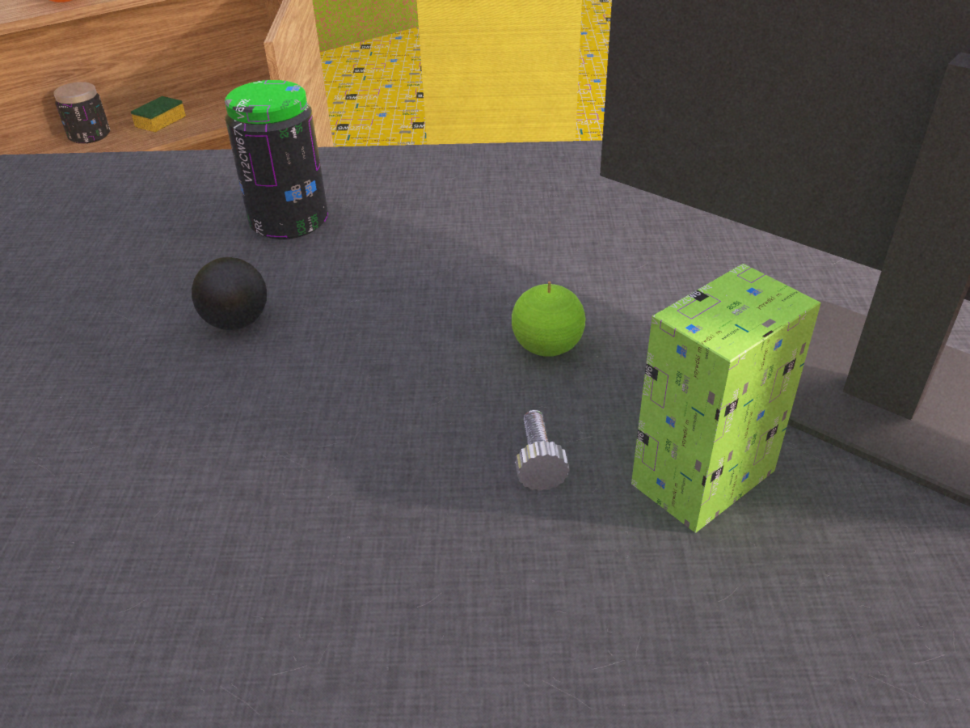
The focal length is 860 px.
Tell me if the box seen at (x=719, y=391) is beyond 70cm from the camera.
Answer: No.
Depth to the jar seen at (x=276, y=158), please. (Unit: cm) Digits only.
Answer: 86
Estimate how far from the lens the ball seen at (x=229, y=293) is. (Unit: cm) Digits only.
Answer: 76
Distance from the bolt seen at (x=540, y=456) to the ball seen at (x=229, y=293) (cm)? Digits only.
Answer: 33
the depth at the bolt seen at (x=540, y=456) (cm)? Digits only.
Answer: 62
